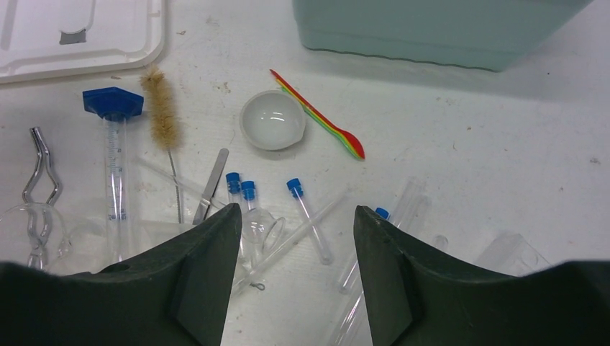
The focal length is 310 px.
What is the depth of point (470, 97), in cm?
34.5
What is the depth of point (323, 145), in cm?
32.4
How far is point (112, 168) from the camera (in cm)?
31.2
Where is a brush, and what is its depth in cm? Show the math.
Pixel: (153, 82)
Opposite edges: (150, 123), (176, 118)
Size in the image = √((176 - 150)² + (123 - 118)²) = 26 px
Actual size ≈ 2.6 cm
Distance = focal length × actual size / size in the image = 310 × 2.6 / 26 = 31.0 cm
